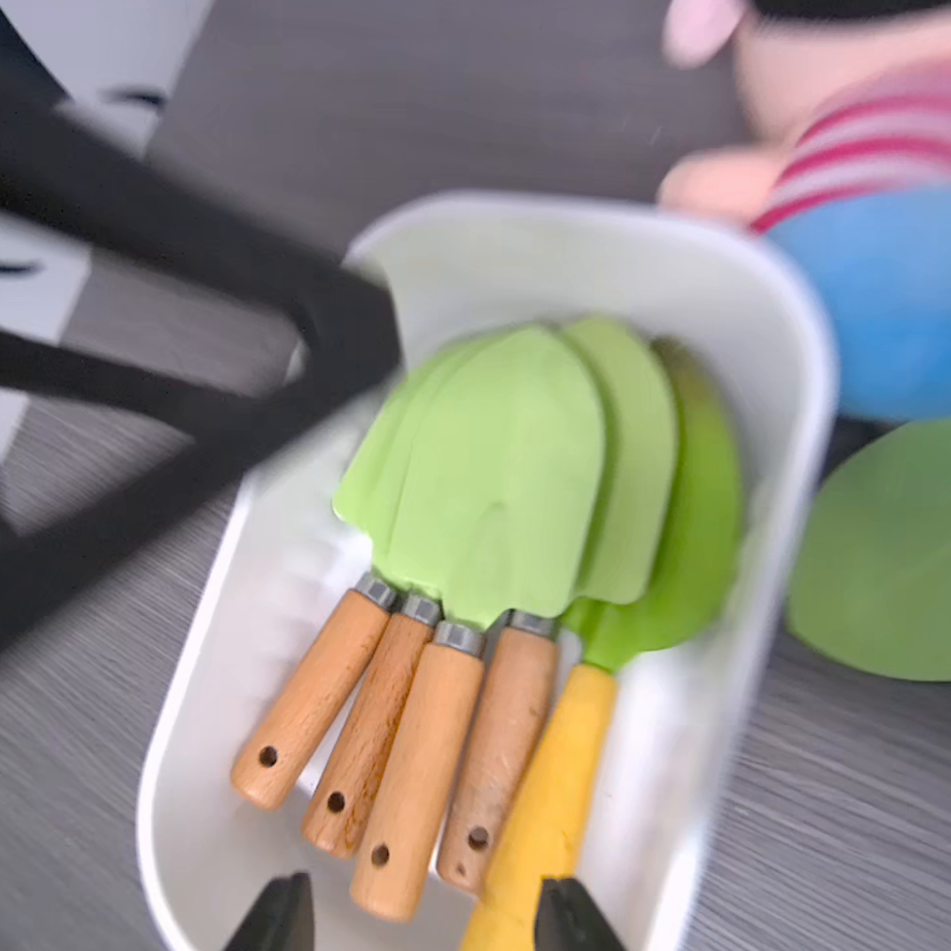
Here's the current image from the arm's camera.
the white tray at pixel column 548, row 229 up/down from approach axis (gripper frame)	up: 7.6 centimeters
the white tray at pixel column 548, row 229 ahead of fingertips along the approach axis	16.8 centimeters
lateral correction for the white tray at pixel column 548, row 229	right: 3.4 centimeters
